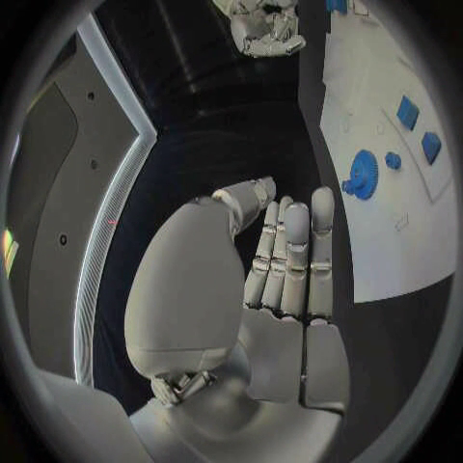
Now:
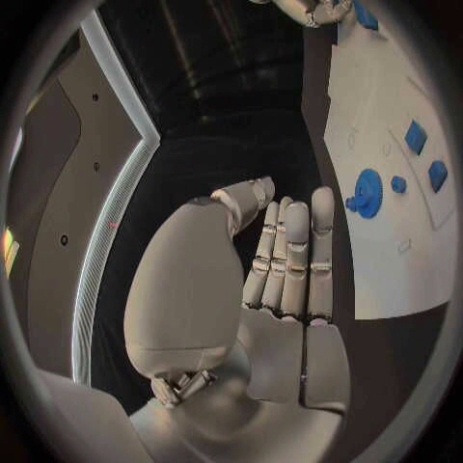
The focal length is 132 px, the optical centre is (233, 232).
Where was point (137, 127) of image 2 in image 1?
[134, 124]
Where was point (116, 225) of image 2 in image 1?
[114, 222]
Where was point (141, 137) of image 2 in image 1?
[138, 134]
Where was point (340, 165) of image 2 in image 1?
[336, 150]
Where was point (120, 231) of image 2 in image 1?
[118, 229]
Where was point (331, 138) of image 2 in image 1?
[327, 124]
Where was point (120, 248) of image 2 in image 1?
[119, 245]
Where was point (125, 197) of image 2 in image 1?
[124, 194]
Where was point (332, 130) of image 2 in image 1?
[327, 117]
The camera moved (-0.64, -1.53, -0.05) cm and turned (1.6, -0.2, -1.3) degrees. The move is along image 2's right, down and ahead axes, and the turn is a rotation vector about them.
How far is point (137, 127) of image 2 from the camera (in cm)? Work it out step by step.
Same point in image 1: (134, 124)
Lens distortion: too large to triangulate
Estimated depth ≈ 108.3 cm
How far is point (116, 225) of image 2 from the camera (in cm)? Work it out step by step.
Same point in image 1: (114, 222)
Lens distortion: too large to triangulate
Estimated depth ≈ 95.0 cm
